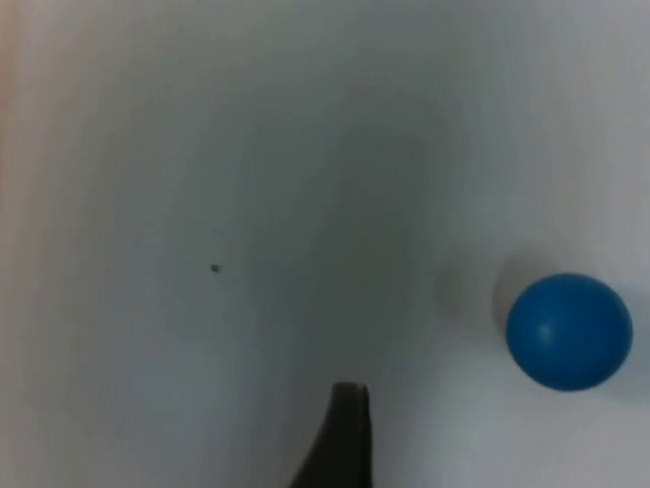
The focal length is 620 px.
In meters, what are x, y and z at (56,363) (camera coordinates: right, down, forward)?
(-0.125, 0.048, 0.292)

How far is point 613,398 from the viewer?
10.53 inches

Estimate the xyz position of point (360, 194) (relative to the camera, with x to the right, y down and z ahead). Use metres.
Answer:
(0.016, -0.030, 0.278)

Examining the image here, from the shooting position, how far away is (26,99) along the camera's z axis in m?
0.293

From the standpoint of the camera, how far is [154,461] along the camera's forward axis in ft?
0.944

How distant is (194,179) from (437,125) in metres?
0.113

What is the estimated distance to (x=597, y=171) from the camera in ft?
0.881

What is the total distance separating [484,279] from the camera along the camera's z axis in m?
0.273

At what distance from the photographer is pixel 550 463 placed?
270 millimetres

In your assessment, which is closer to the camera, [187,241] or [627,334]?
[627,334]

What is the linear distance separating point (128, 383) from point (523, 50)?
0.762 feet

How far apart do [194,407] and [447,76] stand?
18.8 centimetres

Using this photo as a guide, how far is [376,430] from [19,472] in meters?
0.169

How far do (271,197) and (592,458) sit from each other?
180mm

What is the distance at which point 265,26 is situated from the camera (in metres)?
0.284

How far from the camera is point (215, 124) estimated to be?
28.5cm

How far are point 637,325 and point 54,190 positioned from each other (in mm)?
268

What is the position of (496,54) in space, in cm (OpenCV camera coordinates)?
(7.5, -9.1, 27.3)

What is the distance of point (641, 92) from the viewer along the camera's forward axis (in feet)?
0.877

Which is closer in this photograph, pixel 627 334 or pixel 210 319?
pixel 627 334
